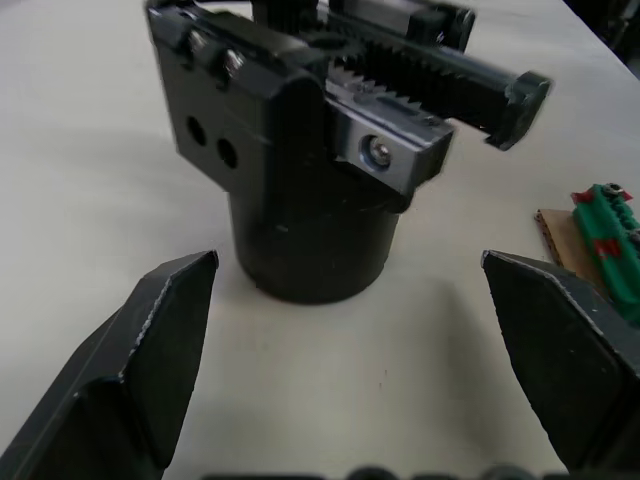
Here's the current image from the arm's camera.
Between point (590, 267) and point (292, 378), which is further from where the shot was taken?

point (590, 267)

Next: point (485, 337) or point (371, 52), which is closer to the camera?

point (371, 52)

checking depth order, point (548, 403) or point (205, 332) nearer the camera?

point (548, 403)

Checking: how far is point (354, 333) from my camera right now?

4.1 inches

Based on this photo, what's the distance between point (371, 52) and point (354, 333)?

2.7 inches

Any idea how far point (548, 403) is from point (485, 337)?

1.3 inches

